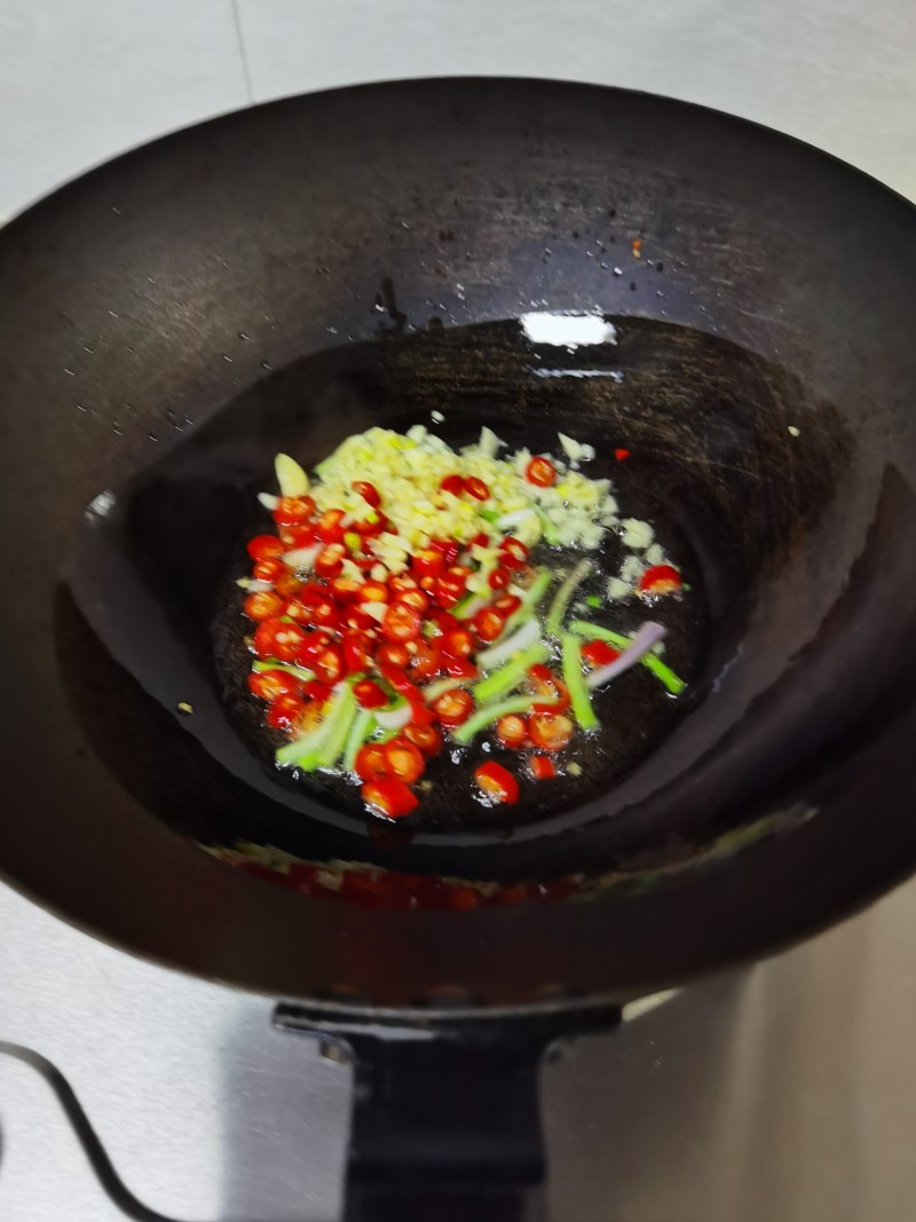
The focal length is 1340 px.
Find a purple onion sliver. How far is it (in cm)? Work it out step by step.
Pixel: (628, 655)
Edge pixels: (587, 687), (662, 627)
Size in pixels = √((662 − 587)² + (687 − 627)²) = 96 px
Real size ≈ 3.2 cm
Depth = focal length × real size / size in pixels = 1340 × 3.2 / 96 = 44.7 cm
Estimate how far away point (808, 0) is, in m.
0.516
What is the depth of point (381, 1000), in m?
0.326
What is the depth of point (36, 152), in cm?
57.1
